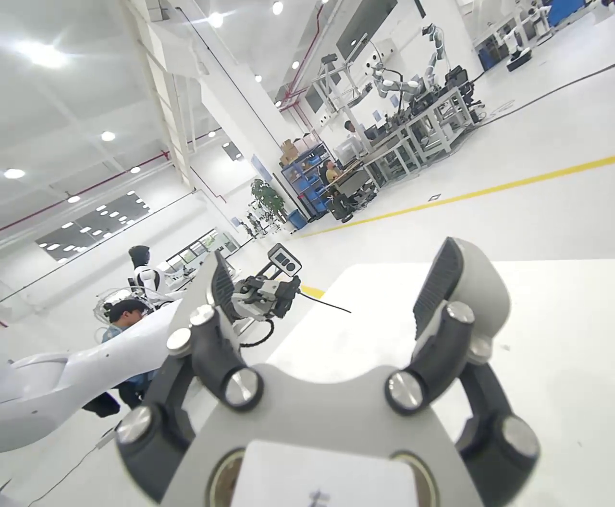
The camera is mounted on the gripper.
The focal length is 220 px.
What's the depth of the spot at pixel (429,212) in this frame? Measure in m. Number only.
2.31
Which object, the spot at pixel (409,28) or the spot at pixel (218,242), has more distance to the camera?
spot at pixel (218,242)
How far back from the lens is the spot at pixel (254,328)? Measure in m. Number only.
2.57
The spot at pixel (482,140) closer than the spot at pixel (506,209)? Answer yes or no.
No
What's the camera's distance to the spot at pixel (200,299)? Measure in m. Number only.
0.09
Please give distance of the spot at pixel (409,28) from the spot at pixel (506,209). Measure in m. Number only.
5.54
